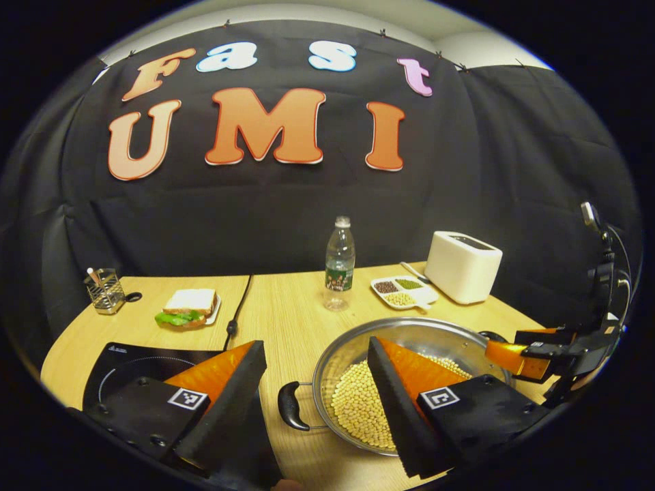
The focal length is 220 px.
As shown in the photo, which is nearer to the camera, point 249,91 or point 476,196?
point 249,91

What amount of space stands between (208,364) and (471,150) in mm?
1096

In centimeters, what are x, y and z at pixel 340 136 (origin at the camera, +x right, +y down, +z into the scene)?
(4.6, -39.7, 62.2)

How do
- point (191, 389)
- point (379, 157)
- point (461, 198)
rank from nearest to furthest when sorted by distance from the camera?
point (191, 389)
point (379, 157)
point (461, 198)

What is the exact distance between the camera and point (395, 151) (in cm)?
68.9

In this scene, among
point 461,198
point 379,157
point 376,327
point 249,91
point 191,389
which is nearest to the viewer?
point 191,389

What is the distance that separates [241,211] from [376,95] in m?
0.663

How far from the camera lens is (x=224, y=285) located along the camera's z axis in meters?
0.584

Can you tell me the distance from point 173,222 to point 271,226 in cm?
34.1

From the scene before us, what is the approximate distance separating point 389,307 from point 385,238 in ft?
1.204

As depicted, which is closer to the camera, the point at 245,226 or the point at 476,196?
the point at 245,226

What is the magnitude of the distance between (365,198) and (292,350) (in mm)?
581

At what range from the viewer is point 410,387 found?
7.8 cm

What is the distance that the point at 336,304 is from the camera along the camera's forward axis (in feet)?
1.618

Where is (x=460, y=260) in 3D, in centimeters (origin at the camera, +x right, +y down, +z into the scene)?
(35.0, 4.3, 49.4)

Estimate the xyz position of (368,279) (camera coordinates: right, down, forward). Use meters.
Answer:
(0.135, 0.124, 0.691)

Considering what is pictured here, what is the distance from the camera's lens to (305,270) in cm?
77.6

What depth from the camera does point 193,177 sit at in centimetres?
55.5

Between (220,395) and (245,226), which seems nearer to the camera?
(220,395)

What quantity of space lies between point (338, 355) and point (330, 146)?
0.640 metres

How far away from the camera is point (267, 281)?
634mm

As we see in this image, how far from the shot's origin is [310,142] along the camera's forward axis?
612 millimetres

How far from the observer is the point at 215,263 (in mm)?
684
